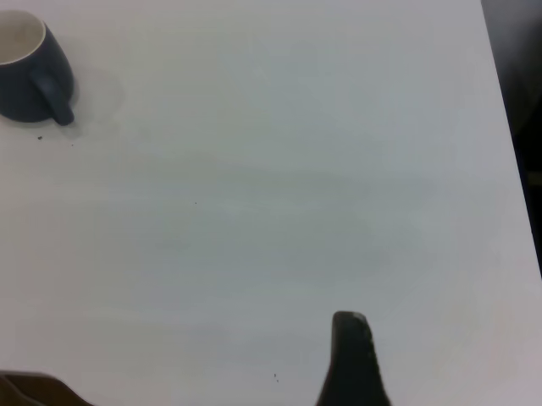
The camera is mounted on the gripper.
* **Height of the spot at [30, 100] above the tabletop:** 4 centimetres
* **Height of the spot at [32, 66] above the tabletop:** 8 centimetres
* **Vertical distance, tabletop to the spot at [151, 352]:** 0 centimetres
